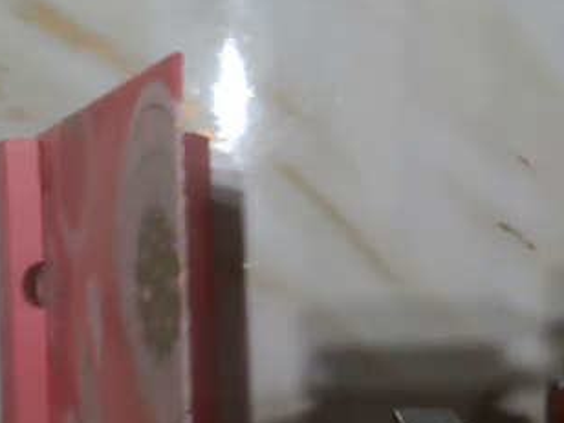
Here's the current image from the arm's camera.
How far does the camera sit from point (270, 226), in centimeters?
That's 41.4 centimeters.
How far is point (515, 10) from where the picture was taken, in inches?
Looks like 16.5 inches.
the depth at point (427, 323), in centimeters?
Close to 41.5 centimeters.
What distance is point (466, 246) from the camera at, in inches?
Close to 16.4 inches.
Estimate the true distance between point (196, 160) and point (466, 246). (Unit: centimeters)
roughly 14.1 centimeters
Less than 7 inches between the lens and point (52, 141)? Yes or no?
no
